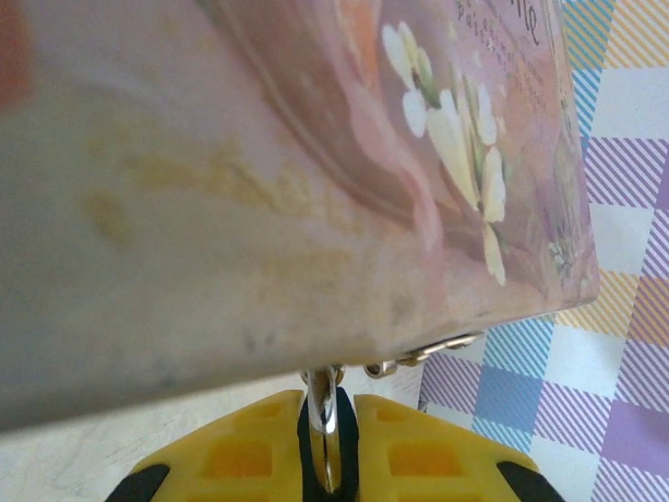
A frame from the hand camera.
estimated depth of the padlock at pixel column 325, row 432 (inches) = 2.8
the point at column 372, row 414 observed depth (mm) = 79
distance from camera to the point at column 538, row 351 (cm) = 63.2
